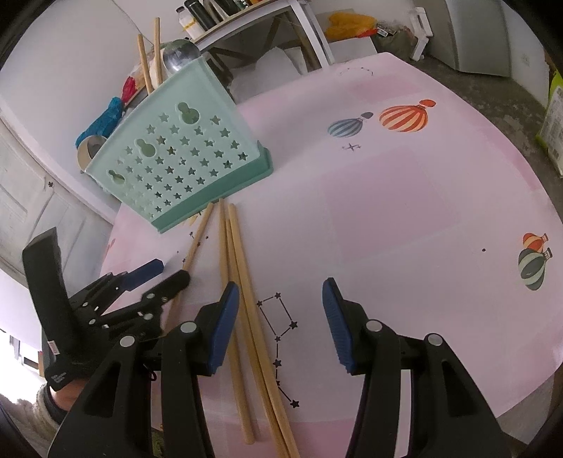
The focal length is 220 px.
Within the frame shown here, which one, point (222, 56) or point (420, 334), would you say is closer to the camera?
point (420, 334)

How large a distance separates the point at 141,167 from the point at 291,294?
201 millimetres

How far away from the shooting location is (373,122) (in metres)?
0.206

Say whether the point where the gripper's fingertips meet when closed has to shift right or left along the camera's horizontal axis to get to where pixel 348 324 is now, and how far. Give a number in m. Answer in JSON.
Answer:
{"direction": "right", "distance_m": 0.027}

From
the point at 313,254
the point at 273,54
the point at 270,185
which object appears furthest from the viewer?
the point at 273,54

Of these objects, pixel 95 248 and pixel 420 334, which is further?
pixel 95 248

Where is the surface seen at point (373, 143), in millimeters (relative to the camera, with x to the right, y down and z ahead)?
(95, -89, 189)

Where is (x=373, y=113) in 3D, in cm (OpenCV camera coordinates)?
(11.5, -14.4, 21.5)

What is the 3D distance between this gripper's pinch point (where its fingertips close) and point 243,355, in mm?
58

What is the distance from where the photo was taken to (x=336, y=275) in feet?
0.459

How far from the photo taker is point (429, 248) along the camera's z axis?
117 mm

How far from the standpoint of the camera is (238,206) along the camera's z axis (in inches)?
8.91

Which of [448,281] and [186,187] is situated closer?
[448,281]

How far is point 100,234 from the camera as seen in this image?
1398mm

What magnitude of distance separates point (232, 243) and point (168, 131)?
12.6 cm

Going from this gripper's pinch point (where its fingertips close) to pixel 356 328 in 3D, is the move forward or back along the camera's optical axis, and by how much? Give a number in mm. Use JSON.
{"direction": "back", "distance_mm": 53}

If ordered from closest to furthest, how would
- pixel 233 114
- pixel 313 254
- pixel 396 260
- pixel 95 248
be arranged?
pixel 396 260 < pixel 313 254 < pixel 233 114 < pixel 95 248

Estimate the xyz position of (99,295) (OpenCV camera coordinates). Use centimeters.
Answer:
(-17.1, 5.9, 14.7)

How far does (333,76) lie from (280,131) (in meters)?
0.186

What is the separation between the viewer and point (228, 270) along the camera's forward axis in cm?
18.3

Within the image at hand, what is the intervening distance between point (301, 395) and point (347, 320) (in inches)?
2.69

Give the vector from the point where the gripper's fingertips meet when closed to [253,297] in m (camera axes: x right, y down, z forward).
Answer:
(-0.020, 0.013, 0.030)

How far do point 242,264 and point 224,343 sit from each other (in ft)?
0.317

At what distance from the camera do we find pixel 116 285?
0.174 m

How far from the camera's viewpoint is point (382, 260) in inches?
5.13

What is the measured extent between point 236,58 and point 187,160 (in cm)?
183.5

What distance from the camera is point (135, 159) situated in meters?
0.184
